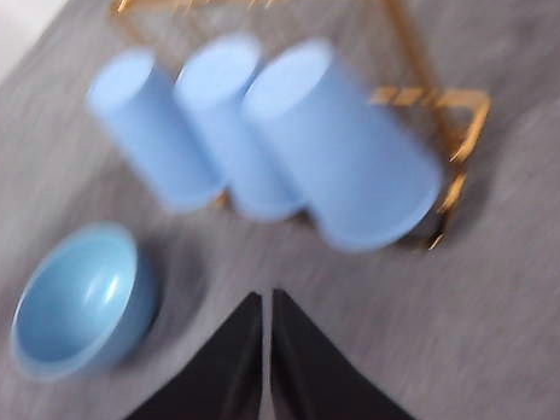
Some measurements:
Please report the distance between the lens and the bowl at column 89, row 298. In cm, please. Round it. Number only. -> 47
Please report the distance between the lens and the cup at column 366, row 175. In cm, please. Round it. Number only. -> 28
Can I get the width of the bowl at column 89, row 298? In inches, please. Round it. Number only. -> 5
